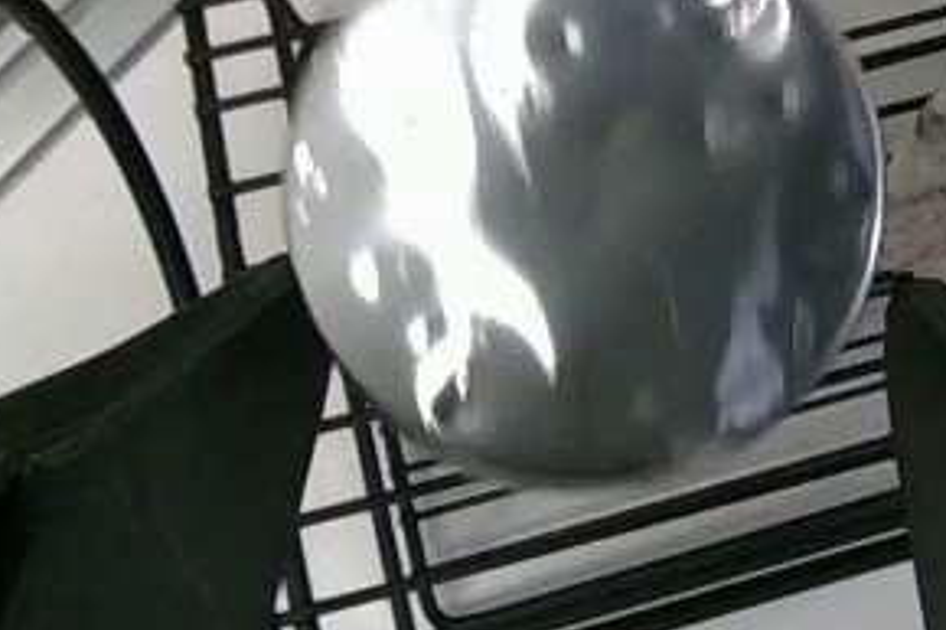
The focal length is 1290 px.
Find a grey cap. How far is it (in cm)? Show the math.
Position in the image: (579, 187)
Endpoints: (300, 292), (870, 102)
Size in pixels = sqrt((870 - 300)**2 + (292 - 102)**2) = 601 px
Physical size ~ 5.9 cm
Depth = focal length * physical size / size in pixels = 1290 * 5.9 / 601 = 12.7 cm
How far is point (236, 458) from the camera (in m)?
0.12
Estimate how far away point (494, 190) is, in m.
0.12
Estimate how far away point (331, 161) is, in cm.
12.5
